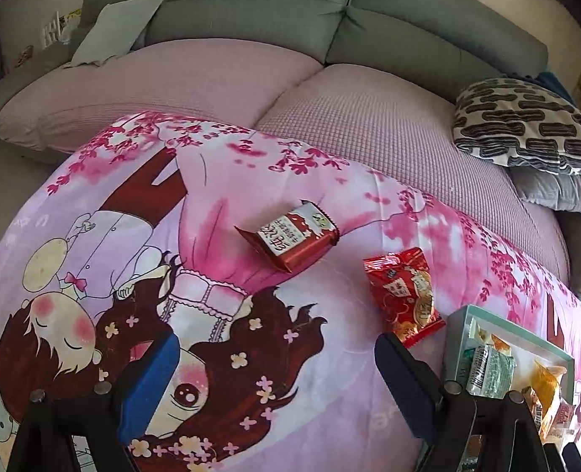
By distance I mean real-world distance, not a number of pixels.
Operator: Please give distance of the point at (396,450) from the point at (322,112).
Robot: Roughly 453 millimetres in a straight line.
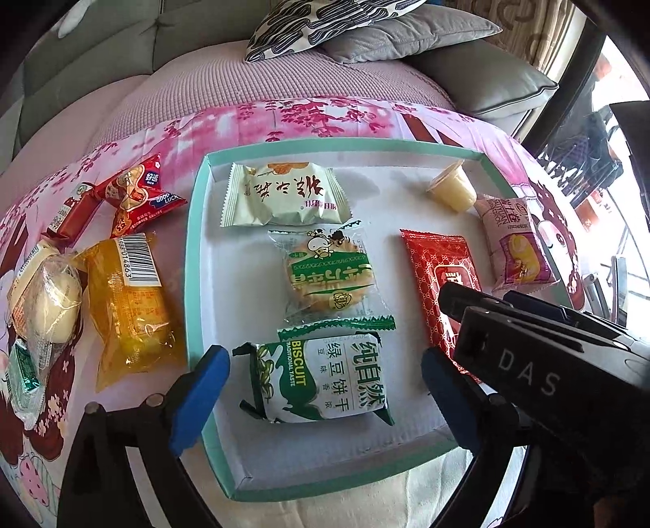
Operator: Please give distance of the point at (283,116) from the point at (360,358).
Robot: Roughly 262 millimetres in a straight line.
